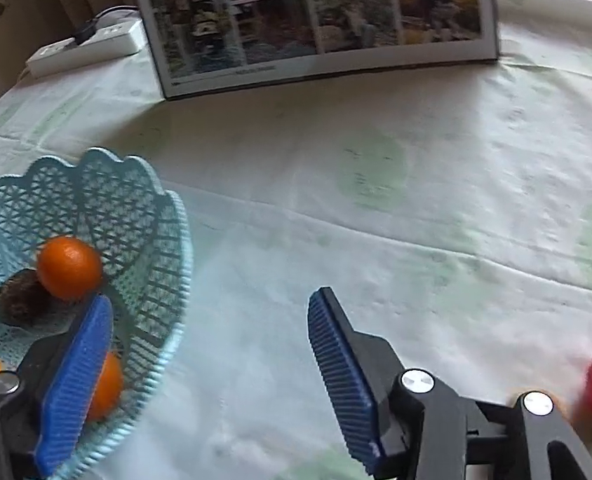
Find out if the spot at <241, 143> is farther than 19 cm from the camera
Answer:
yep
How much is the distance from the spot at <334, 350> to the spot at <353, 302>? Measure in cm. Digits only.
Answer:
10.6
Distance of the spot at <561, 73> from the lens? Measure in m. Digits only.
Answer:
0.272
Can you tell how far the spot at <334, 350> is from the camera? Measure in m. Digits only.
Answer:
0.100
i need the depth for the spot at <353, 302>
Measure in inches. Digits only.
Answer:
8.1
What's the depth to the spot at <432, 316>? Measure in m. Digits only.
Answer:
0.192
